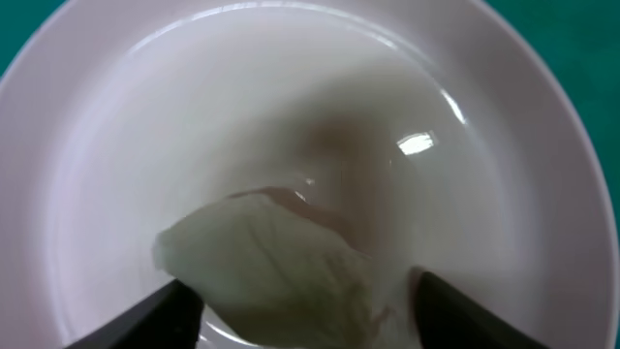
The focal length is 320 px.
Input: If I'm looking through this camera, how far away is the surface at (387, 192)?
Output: 9.7 cm
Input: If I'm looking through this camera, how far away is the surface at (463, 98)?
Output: 9.5 cm
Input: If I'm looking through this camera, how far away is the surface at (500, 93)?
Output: 9.3 cm
